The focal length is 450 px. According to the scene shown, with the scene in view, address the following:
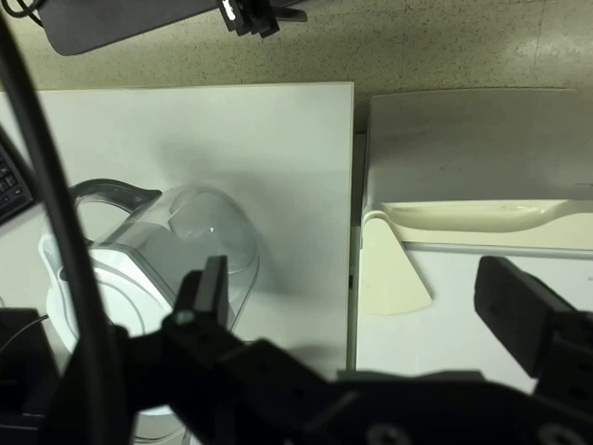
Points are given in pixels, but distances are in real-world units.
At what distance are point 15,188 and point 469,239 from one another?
0.688 m

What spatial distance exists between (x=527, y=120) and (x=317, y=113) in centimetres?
46.0

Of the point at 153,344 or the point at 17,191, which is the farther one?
the point at 17,191

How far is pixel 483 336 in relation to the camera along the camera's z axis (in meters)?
0.508

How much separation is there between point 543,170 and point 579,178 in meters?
0.043

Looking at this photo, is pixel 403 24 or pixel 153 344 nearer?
pixel 153 344

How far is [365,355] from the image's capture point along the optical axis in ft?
1.811

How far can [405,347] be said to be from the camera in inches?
21.10

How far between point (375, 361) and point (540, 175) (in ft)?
0.944

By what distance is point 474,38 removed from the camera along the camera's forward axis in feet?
4.133

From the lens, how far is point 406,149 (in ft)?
2.368

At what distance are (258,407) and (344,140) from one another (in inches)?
21.80

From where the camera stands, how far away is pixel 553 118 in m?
0.838

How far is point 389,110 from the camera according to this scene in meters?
1.134

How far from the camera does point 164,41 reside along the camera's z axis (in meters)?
1.394

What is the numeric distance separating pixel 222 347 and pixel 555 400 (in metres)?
0.066

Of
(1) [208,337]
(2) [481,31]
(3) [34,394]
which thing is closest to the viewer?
(1) [208,337]

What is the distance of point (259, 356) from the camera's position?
0.093 metres

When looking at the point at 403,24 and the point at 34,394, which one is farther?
the point at 403,24

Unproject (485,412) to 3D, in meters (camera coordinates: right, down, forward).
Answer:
(0.036, 0.037, 0.090)

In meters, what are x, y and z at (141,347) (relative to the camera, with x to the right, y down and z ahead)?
(-0.038, 0.030, 0.108)

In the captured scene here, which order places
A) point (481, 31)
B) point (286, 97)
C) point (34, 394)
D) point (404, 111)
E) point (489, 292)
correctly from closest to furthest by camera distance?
point (489, 292) < point (286, 97) < point (34, 394) < point (404, 111) < point (481, 31)

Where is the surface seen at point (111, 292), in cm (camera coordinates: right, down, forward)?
(-18.8, 7.1, 44.9)
